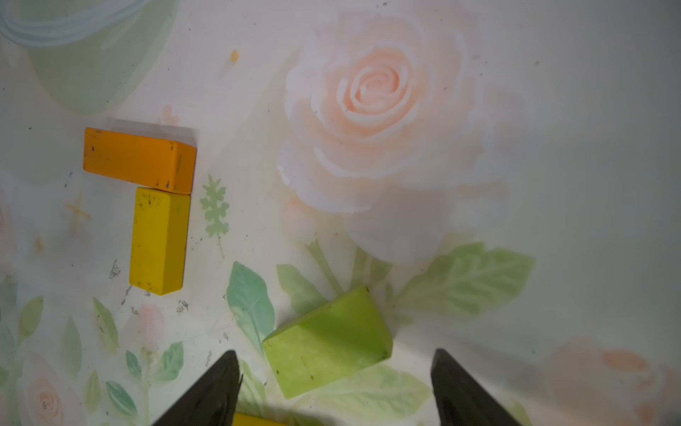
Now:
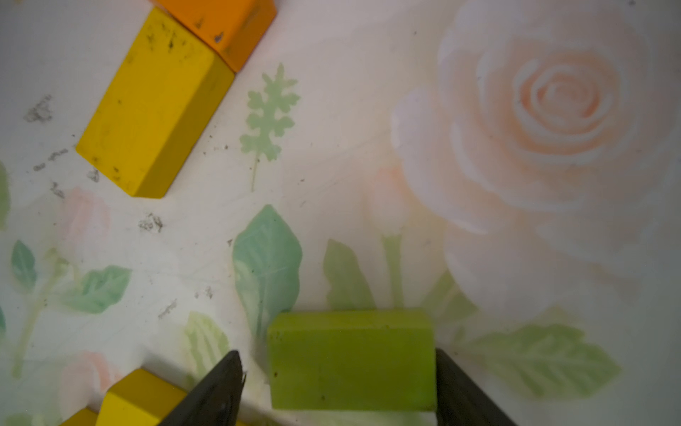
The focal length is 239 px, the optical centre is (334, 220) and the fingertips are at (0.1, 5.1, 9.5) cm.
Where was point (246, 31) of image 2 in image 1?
[182, 170]
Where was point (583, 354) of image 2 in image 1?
[493, 260]
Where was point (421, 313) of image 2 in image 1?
[355, 287]
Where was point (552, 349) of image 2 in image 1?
[465, 268]
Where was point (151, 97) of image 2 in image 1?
[150, 234]
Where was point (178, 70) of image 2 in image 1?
[157, 212]
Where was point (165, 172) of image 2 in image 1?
[174, 272]
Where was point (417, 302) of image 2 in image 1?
[349, 280]
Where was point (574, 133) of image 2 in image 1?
[393, 105]
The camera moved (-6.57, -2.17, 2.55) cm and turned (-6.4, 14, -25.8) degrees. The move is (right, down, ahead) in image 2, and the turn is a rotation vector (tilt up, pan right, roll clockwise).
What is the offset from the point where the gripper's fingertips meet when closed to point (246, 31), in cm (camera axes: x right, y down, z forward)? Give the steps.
In image 1: (182, 170)
Lens distortion: small
Without the rotation = (182, 170) rotated by (6.4, -14, 25.8) degrees = (131, 35)
Parallax in x = 131 - 246 = -115 px
Pixels from centre = 131 - 334 = -203 px
Depth = (focal length * move right - pixels from centre * move ahead) / parallax = (239 * (-6.57) - (-203) * 2.55) / (-115) = (-1570.23 - (-517.65)) / (-115) = -1052.58 / (-115) = 9.2 cm
Right of the camera ≈ -3.4 cm
Down from the camera ≈ -6.9 cm
Offset = (right, down, depth) - fingertips = (-3.4, -6.9, 9.2) - (0.1, 5.1, 9.5) = (-3.5, -12.0, -0.3) cm
Would closing now pinch that exact spot? no
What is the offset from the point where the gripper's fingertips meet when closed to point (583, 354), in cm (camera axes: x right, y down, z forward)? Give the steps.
In image 1: (493, 260)
Lens distortion: small
Without the rotation = (493, 260) rotated by (6.4, -14, 25.8) degrees = (396, 276)
Parallax in x = 396 - 583 = -187 px
Pixels from centre = 396 - 334 = 62 px
Depth = (focal length * move right - pixels from centre * move ahead) / parallax = (239 * (-6.57) - 62 * 2.55) / (-187) = (-1570.23 - 158.1) / (-187) = -1728.33 / (-187) = 9.2 cm
Right of the camera ≈ 9.6 cm
Down from the camera ≈ 4.8 cm
Offset = (right, down, depth) - fingertips = (9.6, 4.8, 9.2) - (0.1, 5.1, 9.5) = (9.5, -0.3, -0.3) cm
Would closing now pinch that exact spot? no
